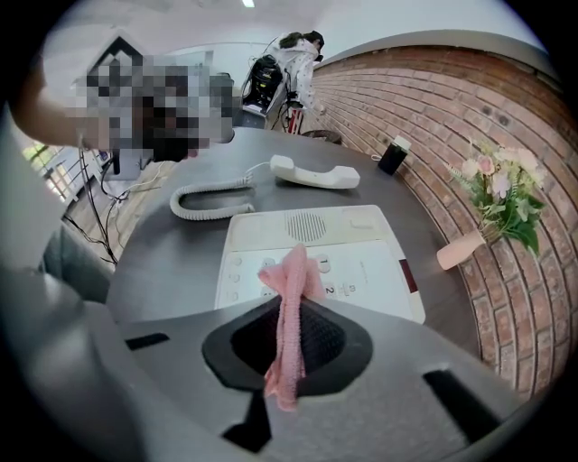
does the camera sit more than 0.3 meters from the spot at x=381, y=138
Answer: yes
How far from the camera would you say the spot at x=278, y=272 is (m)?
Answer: Somewhere near 0.11 meters.
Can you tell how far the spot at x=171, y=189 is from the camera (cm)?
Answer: About 21 centimeters from the camera.
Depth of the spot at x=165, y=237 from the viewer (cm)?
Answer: I'd say 15 centimeters.
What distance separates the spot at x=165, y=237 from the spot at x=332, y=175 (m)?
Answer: Roughly 0.33 meters in a straight line.
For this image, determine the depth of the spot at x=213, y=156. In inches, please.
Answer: About 12 inches from the camera.
